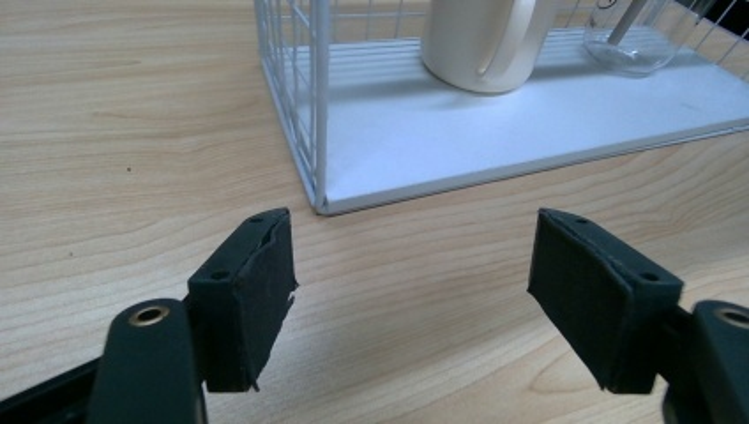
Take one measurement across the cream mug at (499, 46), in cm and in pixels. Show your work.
Real span ~ 7.7 cm
Endpoints: (423, 46), (541, 46)
Span in the image = 541 - 423 = 118 px
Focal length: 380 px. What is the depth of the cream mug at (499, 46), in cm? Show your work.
Depth = focal length * real span / span in the image = 380 * 7.7 / 118 = 24.8 cm
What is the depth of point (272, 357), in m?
0.157
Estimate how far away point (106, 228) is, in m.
0.184
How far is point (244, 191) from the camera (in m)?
0.209
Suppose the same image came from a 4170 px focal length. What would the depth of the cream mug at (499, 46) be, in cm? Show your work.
Depth = focal length * real span / span in the image = 4170 * 7.7 / 118 = 272.1 cm
